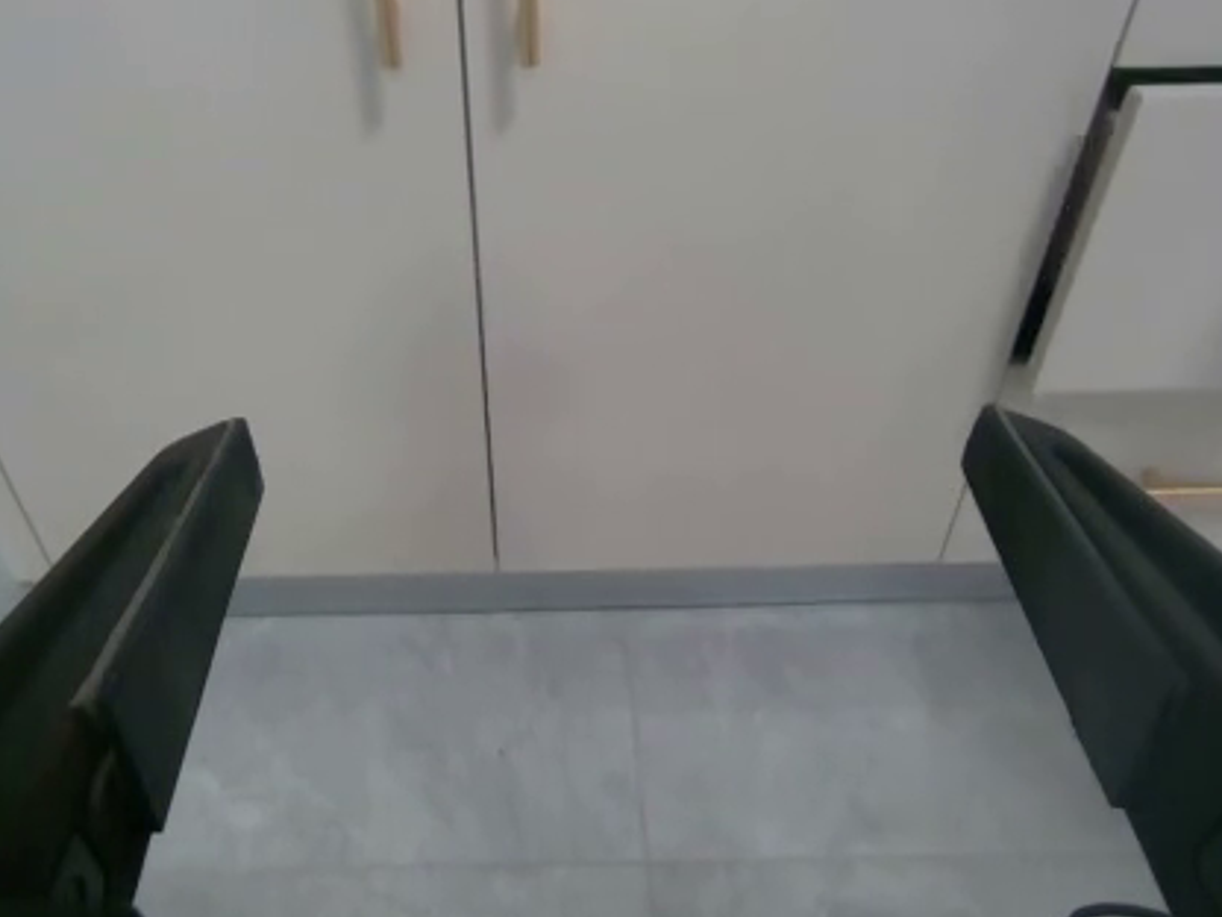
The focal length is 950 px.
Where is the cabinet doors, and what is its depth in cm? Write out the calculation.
Pixel: (489, 242)
Opposite edges: (480, 258), (1038, 258)
Size in pixels = 1038 − 480 = 558 px
Real size ≈ 39.5 cm
Distance = focal length × real size / size in pixels = 950 × 39.5 / 558 = 67.2 cm
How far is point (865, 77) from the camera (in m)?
0.58
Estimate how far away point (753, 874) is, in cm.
75.4
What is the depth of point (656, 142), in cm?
60.4
